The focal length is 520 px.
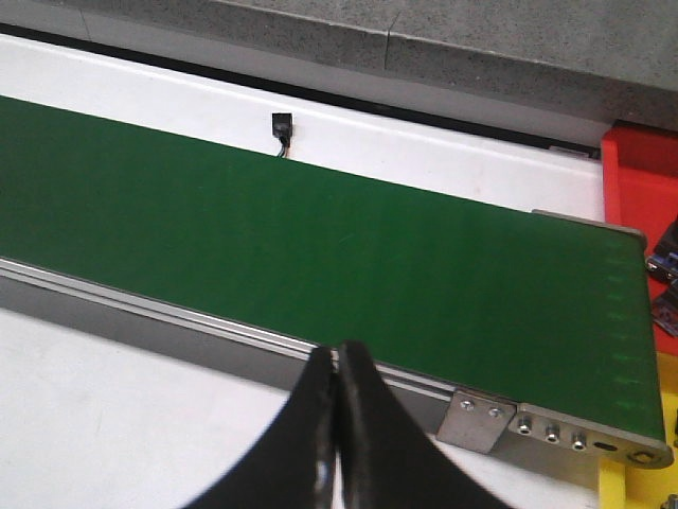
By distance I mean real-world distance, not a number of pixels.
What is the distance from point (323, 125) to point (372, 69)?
0.075 meters

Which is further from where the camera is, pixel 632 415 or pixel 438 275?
pixel 438 275

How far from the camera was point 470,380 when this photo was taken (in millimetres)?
289

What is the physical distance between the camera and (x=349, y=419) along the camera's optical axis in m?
0.087

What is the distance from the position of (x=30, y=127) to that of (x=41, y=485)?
0.268 metres

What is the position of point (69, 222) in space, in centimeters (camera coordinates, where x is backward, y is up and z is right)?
(-35.6, 1.4, -18.0)

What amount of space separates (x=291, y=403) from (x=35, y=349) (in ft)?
1.156

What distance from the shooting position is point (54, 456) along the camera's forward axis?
0.324 m

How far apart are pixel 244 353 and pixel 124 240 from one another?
0.110 metres

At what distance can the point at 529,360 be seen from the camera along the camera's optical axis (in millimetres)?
298

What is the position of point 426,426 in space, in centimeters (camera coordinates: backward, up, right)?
(-33.1, -11.6, 5.7)

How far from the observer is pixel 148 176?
0.387 metres

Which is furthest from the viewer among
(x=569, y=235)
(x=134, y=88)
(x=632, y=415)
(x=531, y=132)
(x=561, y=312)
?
(x=134, y=88)

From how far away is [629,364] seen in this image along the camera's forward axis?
29.9cm

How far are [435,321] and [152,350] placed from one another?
0.654 feet

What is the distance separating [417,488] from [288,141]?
0.480 metres

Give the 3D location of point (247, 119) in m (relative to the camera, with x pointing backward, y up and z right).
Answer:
(-0.551, 0.129, -0.093)

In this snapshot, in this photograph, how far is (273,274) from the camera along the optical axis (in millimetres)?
332

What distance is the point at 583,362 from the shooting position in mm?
298

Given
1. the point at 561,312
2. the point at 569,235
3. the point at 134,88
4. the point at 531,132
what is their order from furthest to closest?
the point at 134,88
the point at 531,132
the point at 569,235
the point at 561,312

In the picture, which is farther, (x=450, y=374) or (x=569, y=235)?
(x=569, y=235)

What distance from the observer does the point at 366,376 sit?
0.096 m

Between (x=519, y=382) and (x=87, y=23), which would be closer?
(x=519, y=382)
